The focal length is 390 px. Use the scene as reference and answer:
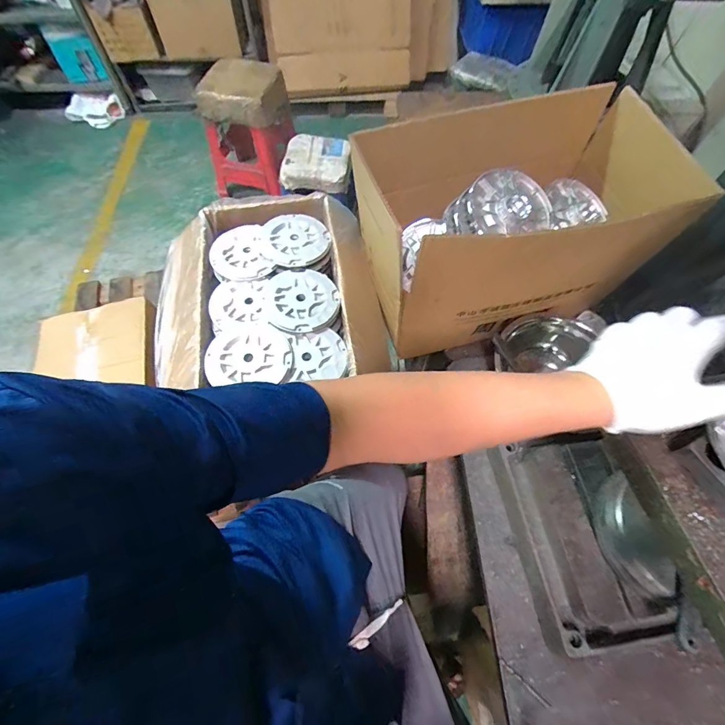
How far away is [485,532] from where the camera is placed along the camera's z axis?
625mm

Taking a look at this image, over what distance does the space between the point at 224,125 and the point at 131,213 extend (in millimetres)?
624

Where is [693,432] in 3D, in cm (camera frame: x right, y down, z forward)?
(30.8, 6.6, 36.0)

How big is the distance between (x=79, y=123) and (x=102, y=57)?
352 millimetres

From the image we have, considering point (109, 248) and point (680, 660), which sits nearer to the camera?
point (680, 660)

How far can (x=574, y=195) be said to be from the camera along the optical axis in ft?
2.08

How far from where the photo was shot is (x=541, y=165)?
0.75 m

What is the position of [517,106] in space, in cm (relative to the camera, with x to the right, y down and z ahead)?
(26.3, -43.5, 65.6)

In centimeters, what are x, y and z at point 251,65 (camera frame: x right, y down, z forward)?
(-44.7, -120.1, 155.8)

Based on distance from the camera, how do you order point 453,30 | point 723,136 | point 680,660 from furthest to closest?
point 453,30, point 723,136, point 680,660

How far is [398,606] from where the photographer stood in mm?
571

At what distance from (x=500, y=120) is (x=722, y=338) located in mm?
533

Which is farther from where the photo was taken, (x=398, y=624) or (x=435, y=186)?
(x=435, y=186)

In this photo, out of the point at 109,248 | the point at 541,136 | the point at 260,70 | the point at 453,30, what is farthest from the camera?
the point at 453,30

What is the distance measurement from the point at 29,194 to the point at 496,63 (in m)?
2.36

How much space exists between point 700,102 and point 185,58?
2.24m

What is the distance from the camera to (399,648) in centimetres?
53.2

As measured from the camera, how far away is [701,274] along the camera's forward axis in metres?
0.69

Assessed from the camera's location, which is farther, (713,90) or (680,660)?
(713,90)

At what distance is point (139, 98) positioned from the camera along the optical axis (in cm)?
219.4

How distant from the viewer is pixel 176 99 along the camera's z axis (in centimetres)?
222.8

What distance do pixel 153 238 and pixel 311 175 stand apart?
0.80 metres

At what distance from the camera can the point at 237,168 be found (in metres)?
1.74
